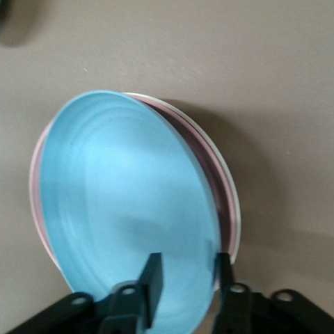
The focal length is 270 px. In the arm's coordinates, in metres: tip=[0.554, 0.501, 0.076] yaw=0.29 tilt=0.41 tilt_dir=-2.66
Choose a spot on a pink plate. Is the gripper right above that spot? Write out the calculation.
Pink plate: at (215, 188)
Going straight down, the gripper lands at: (206, 245)
Offset right in the picture ~ 0.005 m
Offset up in the picture ~ 0.040 m
Picture right, in the arm's axes = (cos(yaw), sin(yaw)) = (cos(0.29), sin(0.29)) = (0.958, 0.286)
Picture up, in the arm's axes = (-sin(yaw), cos(yaw)) = (-0.286, 0.958)
Move = offset right * picture right + offset up * picture up = 0.005 * (0.958, 0.286) + 0.040 * (-0.286, 0.958) = (-0.007, 0.040) m
New position = tip + move = (0.554, 0.501) + (-0.007, 0.040) = (0.547, 0.541) m
Distance to move = sqrt((-0.007)**2 + 0.040**2) = 0.041 m
Lined up (within 0.02 m)? 0.041 >= 0.02, so no
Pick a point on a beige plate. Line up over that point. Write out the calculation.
Beige plate: at (229, 195)
Going straight down, the gripper lands at: (206, 245)
Offset right in the picture ~ 0.014 m
Offset up in the picture ~ 0.036 m
Picture right, in the arm's axes = (cos(yaw), sin(yaw)) = (cos(0.29), sin(0.29)) = (0.958, 0.286)
Picture up, in the arm's axes = (-sin(yaw), cos(yaw)) = (-0.286, 0.958)
Move = offset right * picture right + offset up * picture up = 0.014 * (0.958, 0.286) + 0.036 * (-0.286, 0.958) = (0.003, 0.038) m
New position = tip + move = (0.554, 0.501) + (0.003, 0.038) = (0.557, 0.539) m
Distance to move = sqrt(0.003**2 + 0.038**2) = 0.038 m
Lined up before the move (within 0.02 m)? 0.038 >= 0.02, so no
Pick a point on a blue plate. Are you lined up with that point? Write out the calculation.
Blue plate: at (122, 209)
Going straight down, the gripper lands at: (206, 245)
Offset right in the picture ~ -0.077 m
Offset up in the picture ~ 0.016 m
Picture right, in the arm's axes = (cos(yaw), sin(yaw)) = (cos(0.29), sin(0.29)) = (0.958, 0.286)
Picture up, in the arm's axes = (-sin(yaw), cos(yaw)) = (-0.286, 0.958)
Move = offset right * picture right + offset up * picture up = -0.077 * (0.958, 0.286) + 0.016 * (-0.286, 0.958) = (-0.078, -0.007) m
New position = tip + move = (0.554, 0.501) + (-0.078, -0.007) = (0.476, 0.494) m
Distance to move = sqrt((-0.078)**2 + (-0.007)**2) = 0.078 m
Lined up (within 0.02 m)? 0.078 >= 0.02, so no
